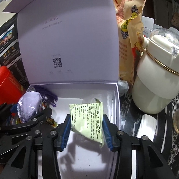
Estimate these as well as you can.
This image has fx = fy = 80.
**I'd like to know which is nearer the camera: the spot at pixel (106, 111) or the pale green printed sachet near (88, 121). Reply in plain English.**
Of the spot at pixel (106, 111) and the pale green printed sachet near (88, 121), the camera is closer to the pale green printed sachet near (88, 121).

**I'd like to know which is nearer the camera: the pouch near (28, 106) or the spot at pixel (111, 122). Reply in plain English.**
Of the pouch near (28, 106) and the spot at pixel (111, 122), the camera is closer to the pouch near (28, 106).

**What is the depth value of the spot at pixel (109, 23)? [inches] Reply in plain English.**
From the lens, the spot at pixel (109, 23) is about 3.9 in away.

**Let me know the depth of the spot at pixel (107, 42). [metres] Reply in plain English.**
Looking through the camera, the spot at pixel (107, 42) is about 0.115 m away.

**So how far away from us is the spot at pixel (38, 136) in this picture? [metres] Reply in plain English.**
The camera sees the spot at pixel (38, 136) at a depth of 0.072 m.

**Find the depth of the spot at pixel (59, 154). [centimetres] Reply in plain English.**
Measured from the camera, the spot at pixel (59, 154) is 12.6 cm away.

